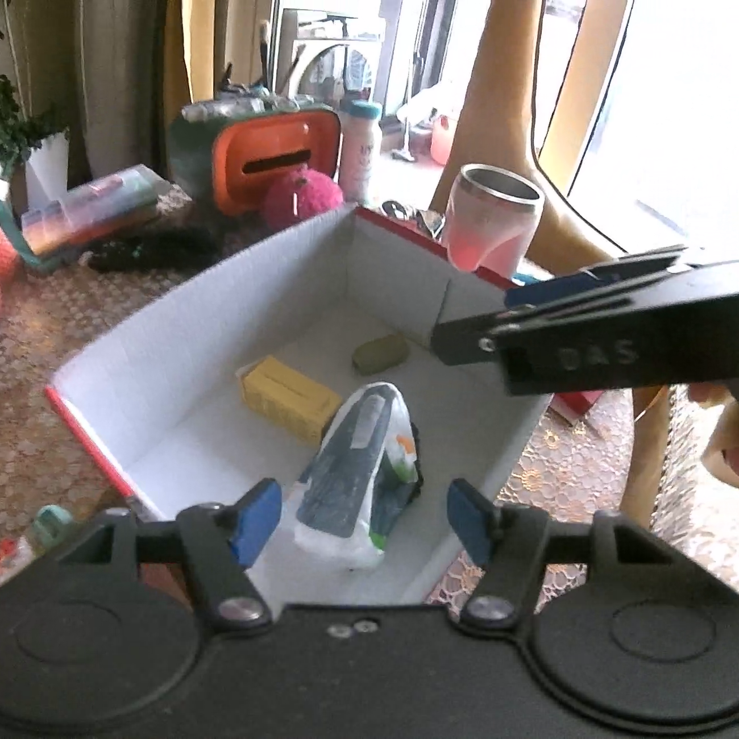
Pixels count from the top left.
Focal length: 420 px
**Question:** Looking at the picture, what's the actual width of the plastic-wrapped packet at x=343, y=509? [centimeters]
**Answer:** It measures about 6.7 cm.

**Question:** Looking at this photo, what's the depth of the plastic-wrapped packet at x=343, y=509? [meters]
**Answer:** Its depth is about 0.219 m.

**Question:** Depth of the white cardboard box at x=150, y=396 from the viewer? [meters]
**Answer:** That's 0.259 m.

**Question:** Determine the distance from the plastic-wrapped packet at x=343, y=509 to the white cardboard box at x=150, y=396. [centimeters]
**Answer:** approx 15.1 cm

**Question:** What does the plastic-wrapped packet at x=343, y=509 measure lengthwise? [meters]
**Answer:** around 0.100 m

